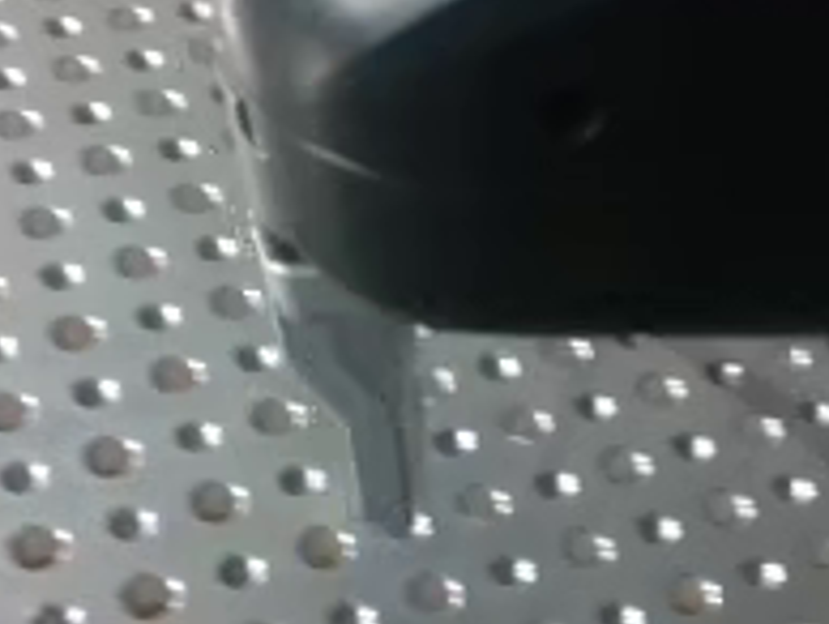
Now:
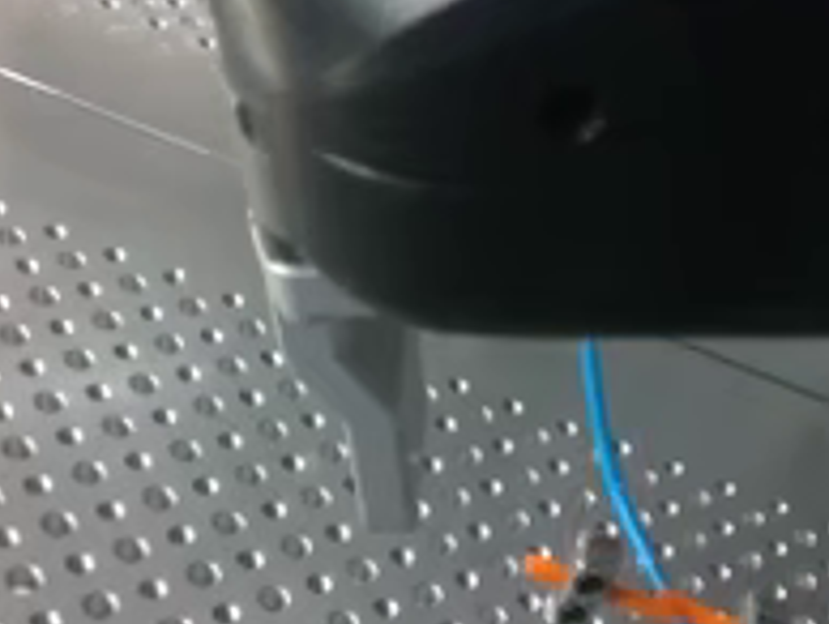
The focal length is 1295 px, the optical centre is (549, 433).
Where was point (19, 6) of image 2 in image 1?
out of view
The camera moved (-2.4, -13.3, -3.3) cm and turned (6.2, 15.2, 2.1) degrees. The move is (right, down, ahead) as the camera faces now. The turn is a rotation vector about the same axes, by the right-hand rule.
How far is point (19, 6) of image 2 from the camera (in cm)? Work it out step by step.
Same point in image 1: out of view, so can't triangulate
Estimated depth ≈ 50.1 cm
